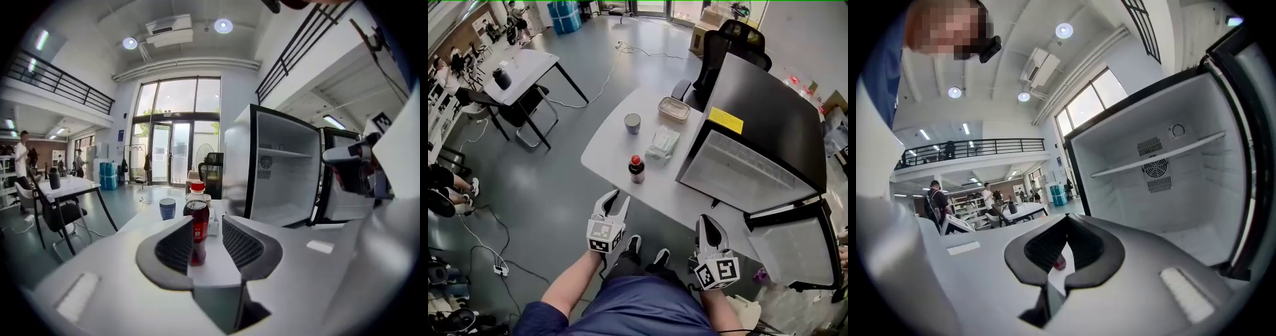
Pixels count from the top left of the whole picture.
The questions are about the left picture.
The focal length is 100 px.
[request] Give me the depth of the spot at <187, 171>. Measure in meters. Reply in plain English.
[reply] Approximately 3.44 m.
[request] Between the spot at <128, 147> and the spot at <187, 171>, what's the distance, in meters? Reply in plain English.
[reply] Estimated: 2.52 m.
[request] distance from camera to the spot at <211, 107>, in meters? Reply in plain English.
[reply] Approximately 3.25 m.
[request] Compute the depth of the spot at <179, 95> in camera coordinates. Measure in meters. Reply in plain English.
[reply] It's 3.24 m away.
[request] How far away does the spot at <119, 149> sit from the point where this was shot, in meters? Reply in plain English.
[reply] Approximately 2.99 m.
